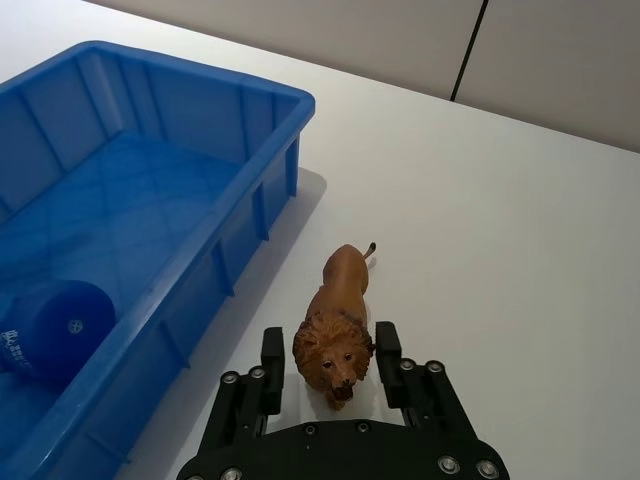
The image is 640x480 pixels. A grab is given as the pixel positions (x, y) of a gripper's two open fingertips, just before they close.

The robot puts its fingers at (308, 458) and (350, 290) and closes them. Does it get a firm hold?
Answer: No

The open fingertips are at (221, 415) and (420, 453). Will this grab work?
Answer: No

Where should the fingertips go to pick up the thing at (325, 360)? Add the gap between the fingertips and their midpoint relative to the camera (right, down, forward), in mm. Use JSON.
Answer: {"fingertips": [[285, 303], [379, 326]], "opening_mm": 44, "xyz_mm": [6, 34, 182]}

